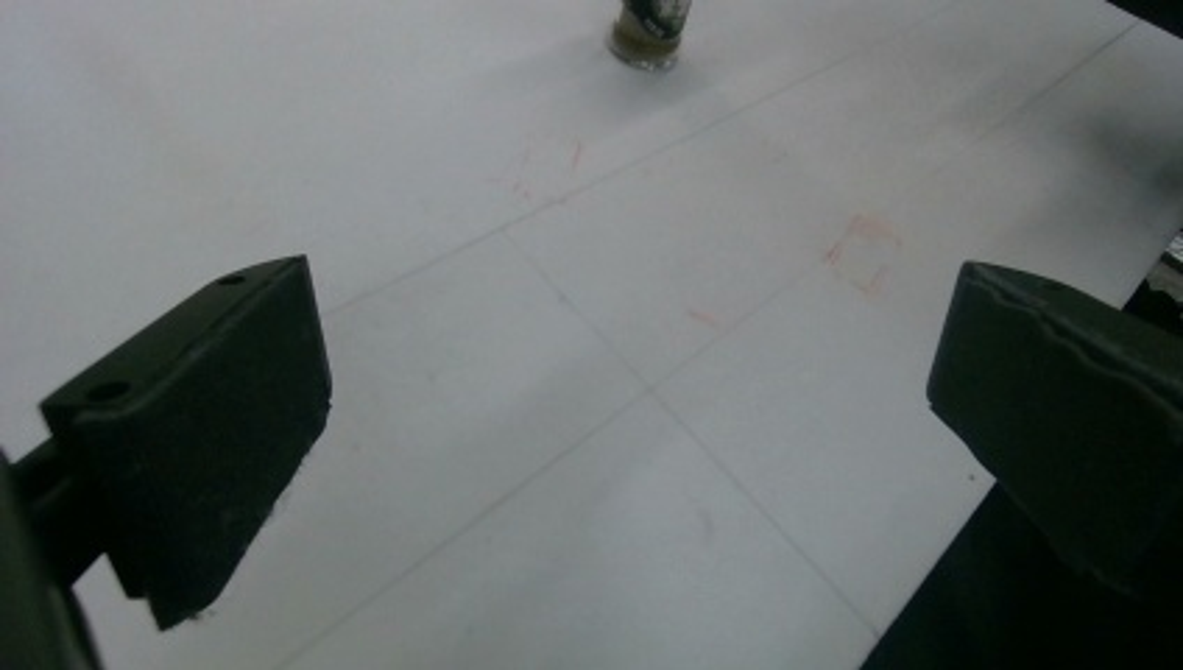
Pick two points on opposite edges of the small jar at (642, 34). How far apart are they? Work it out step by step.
Actual size ≈ 3.6 cm
Edges: (612, 34), (679, 34)
Apparent size = 679 − 612 = 67 px
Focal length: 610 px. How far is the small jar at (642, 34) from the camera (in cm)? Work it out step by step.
Distance = focal length × actual size / apparent size = 610 × 3.6 / 67 = 32.8 cm
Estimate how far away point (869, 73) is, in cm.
36.9
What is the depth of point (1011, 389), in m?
0.074
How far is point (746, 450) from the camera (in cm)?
21.5
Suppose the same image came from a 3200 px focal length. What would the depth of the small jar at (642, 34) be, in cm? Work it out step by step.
Distance = focal length × actual size / apparent size = 3200 × 3.6 / 67 = 171.9 cm
